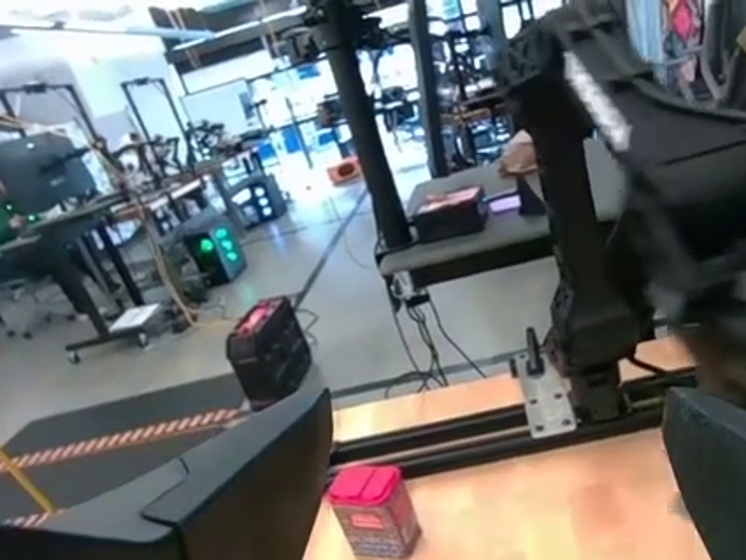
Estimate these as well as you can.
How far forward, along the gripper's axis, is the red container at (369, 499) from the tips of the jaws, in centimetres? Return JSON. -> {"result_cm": 33.3}
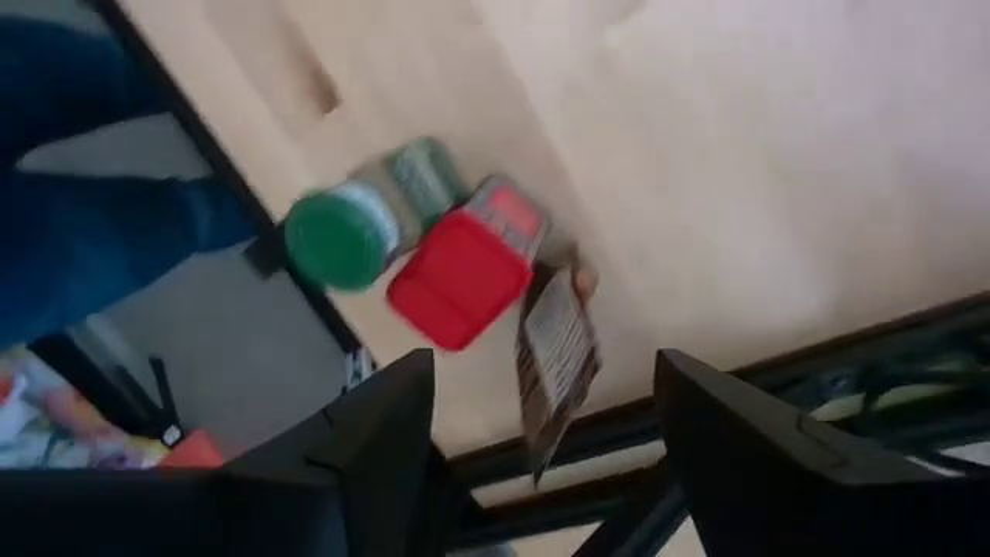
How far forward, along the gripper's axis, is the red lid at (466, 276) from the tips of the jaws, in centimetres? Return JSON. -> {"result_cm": 11.4}
